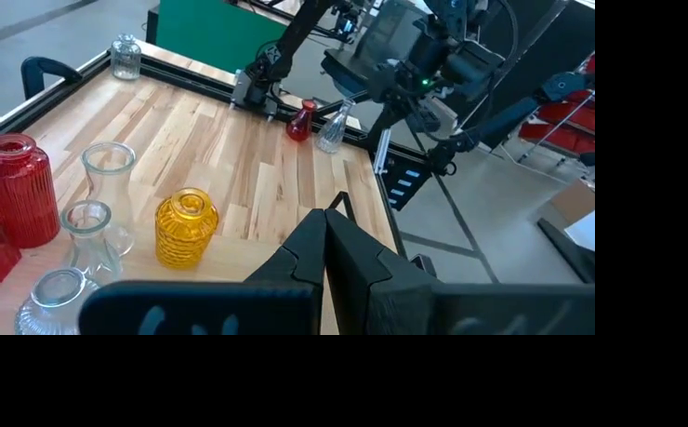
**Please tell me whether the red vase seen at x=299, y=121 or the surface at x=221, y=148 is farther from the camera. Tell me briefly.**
the red vase seen at x=299, y=121

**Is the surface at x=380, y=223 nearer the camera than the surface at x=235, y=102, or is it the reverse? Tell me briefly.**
I'd say the surface at x=380, y=223.

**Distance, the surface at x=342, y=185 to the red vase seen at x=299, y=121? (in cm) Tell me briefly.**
Looks like 19.9 cm.

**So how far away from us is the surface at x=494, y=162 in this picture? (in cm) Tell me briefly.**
Roughly 376.4 cm from the viewpoint.

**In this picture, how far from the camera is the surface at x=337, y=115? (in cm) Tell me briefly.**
78.0 cm, roughly.

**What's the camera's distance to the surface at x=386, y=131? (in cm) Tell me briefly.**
The depth is 84.1 cm.

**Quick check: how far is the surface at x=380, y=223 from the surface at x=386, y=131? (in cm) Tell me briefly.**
Approximately 28.6 cm.

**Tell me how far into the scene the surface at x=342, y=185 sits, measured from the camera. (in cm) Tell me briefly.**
I'd say 73.1 cm.

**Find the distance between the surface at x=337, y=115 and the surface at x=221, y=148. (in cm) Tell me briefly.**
It comes to 30.8 cm.

